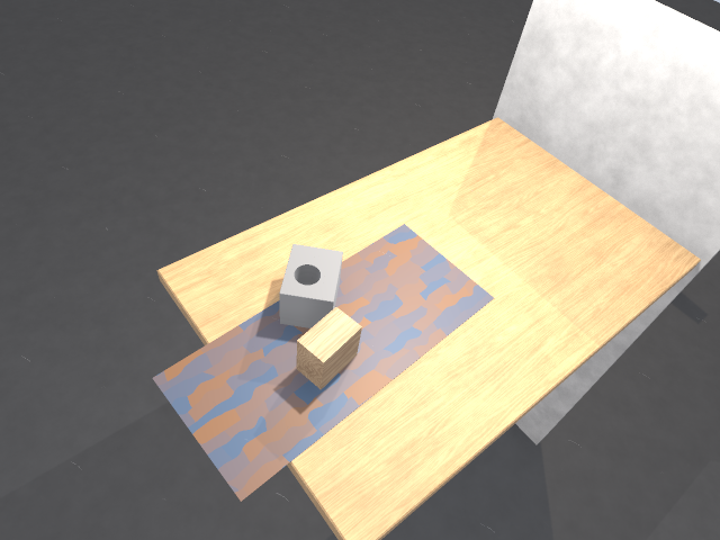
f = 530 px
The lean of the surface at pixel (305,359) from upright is 0°.
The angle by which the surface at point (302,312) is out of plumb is 0°.
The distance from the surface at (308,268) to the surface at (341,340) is 133 mm.
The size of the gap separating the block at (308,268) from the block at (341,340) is 8 mm.
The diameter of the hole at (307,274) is 37 mm.
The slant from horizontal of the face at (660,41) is 90°.
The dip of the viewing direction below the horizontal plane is 50°.
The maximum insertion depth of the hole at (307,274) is 42 mm.
